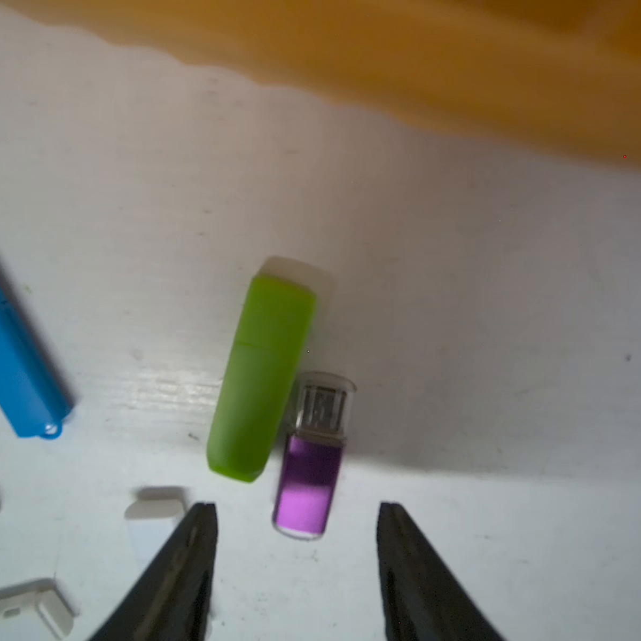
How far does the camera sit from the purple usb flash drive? 4 inches
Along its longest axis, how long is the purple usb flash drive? 2 inches
